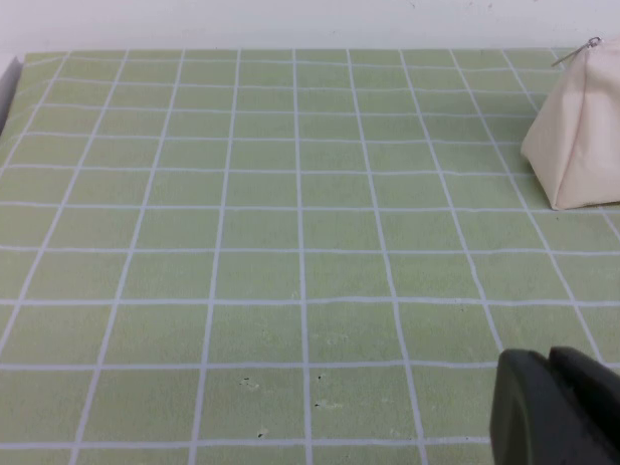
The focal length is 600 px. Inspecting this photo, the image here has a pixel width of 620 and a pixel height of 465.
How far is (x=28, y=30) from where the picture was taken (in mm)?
546

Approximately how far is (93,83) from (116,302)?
0.250 metres

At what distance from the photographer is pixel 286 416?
26.8 centimetres

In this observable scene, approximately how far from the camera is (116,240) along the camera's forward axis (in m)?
0.352

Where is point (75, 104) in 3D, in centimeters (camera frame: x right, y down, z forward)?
(-18.0, -9.8, 46.9)

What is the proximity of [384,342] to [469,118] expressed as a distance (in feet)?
0.787

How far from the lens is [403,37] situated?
581 millimetres

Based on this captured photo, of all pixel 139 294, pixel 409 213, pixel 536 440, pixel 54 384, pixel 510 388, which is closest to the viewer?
pixel 536 440

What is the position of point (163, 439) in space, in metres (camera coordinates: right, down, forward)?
(-0.062, 0.088, 0.258)

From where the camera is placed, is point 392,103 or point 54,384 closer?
point 54,384

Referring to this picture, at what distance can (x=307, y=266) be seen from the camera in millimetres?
340

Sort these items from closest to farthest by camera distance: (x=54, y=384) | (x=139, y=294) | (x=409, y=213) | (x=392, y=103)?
(x=54, y=384) → (x=139, y=294) → (x=409, y=213) → (x=392, y=103)

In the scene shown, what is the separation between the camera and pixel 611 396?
91 millimetres

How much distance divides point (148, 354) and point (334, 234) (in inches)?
5.10

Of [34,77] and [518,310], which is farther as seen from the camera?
[34,77]

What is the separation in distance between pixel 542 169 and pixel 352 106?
6.14 inches

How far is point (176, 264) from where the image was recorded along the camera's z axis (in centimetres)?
33.8

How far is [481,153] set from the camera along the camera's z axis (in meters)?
0.435

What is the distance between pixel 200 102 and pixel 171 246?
169mm

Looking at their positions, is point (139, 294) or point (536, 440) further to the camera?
point (139, 294)

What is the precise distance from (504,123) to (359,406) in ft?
0.928

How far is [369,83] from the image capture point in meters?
0.510

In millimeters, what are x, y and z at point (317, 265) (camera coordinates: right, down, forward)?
(4, 19, 341)
